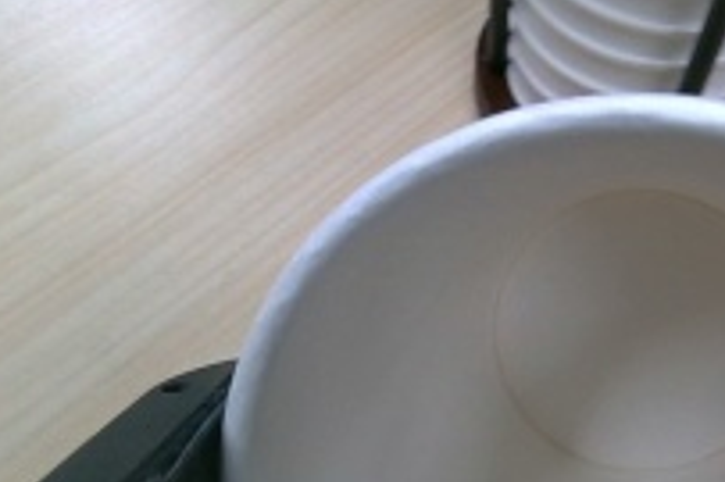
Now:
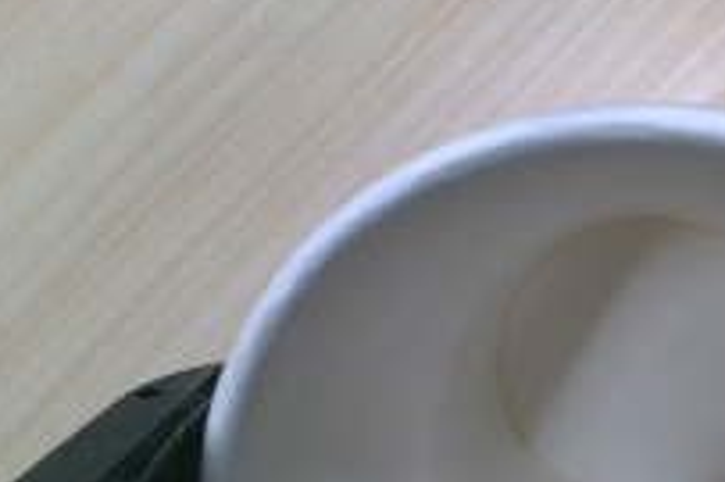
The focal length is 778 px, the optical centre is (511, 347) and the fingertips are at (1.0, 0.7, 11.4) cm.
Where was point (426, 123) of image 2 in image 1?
[215, 231]
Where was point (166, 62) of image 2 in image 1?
out of view
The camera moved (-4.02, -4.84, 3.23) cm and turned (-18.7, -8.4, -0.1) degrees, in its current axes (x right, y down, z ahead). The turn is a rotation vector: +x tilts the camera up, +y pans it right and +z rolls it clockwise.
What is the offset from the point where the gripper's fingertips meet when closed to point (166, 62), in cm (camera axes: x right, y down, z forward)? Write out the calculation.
Match in image 1: out of view, so can't triangulate
Depth ≈ 18.8 cm
Right of the camera = (x - centre x) × depth / focal length = (166 - 511) × 18.8 / 778 = -8.3 cm
Down from the camera = (y - centre y) × depth / focal length = (62 - 347) × 18.8 / 778 = -6.9 cm
Offset = (right, down, depth) - fingertips = (-8.3, -6.9, 18.8) - (1.0, 0.7, 11.4) = (-9.3, -7.6, 7.4) cm
Between the fingers? no
